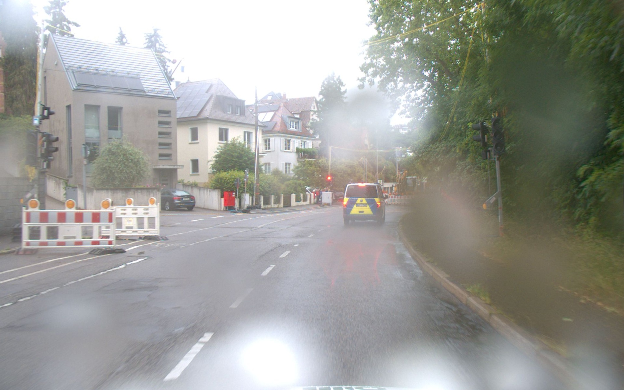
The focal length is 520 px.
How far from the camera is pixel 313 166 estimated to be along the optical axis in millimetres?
63591

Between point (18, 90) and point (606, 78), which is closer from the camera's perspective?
point (606, 78)

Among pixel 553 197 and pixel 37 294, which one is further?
pixel 553 197

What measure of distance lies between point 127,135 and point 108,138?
1.49 m

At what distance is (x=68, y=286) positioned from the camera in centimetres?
869

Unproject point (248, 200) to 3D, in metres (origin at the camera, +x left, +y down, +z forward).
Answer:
(5.13, 0.60, 39.11)

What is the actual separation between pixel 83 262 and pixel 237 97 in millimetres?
46742

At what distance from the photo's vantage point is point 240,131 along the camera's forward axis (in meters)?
55.3

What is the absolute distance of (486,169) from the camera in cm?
1717

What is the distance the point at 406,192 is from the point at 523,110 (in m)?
48.2

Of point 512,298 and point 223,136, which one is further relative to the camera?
point 223,136

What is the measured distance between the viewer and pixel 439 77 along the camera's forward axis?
2872 centimetres

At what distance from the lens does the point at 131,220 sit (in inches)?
671

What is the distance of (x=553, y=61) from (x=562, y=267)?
157 inches

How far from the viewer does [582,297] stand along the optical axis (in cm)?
710

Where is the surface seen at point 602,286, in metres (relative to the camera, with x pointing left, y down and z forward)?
(-3.76, 1.18, 6.91)

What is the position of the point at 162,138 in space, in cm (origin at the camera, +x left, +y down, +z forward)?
(1225, -406, 4162)

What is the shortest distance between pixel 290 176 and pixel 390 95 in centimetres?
3295

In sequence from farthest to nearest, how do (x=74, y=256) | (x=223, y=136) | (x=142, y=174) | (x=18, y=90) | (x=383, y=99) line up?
1. (x=18, y=90)
2. (x=223, y=136)
3. (x=142, y=174)
4. (x=383, y=99)
5. (x=74, y=256)

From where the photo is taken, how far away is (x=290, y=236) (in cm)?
1828

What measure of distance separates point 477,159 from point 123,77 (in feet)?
107

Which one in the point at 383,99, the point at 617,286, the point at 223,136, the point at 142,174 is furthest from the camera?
the point at 223,136

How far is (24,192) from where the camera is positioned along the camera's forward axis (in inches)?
659
